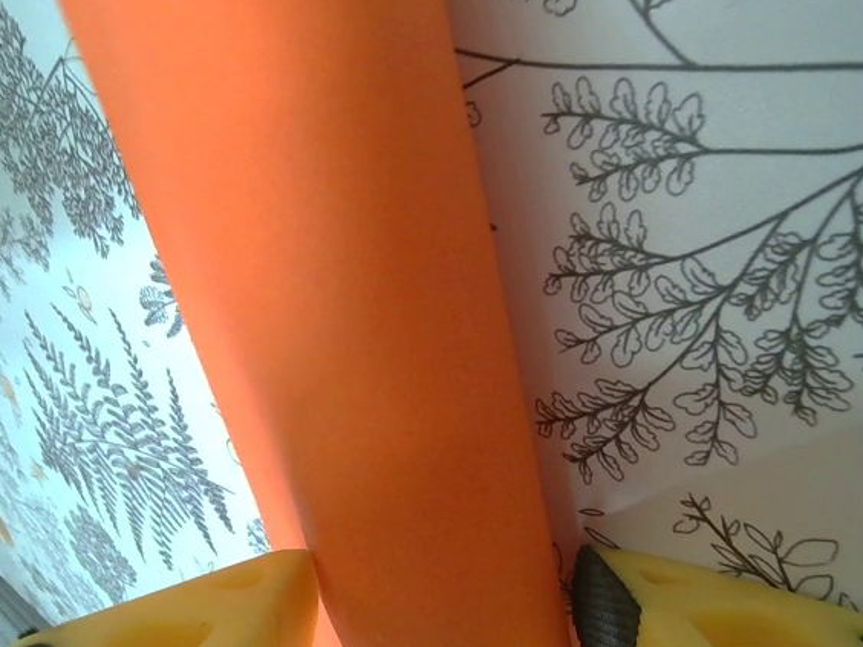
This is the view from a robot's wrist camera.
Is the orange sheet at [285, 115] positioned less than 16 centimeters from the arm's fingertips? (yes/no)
Yes
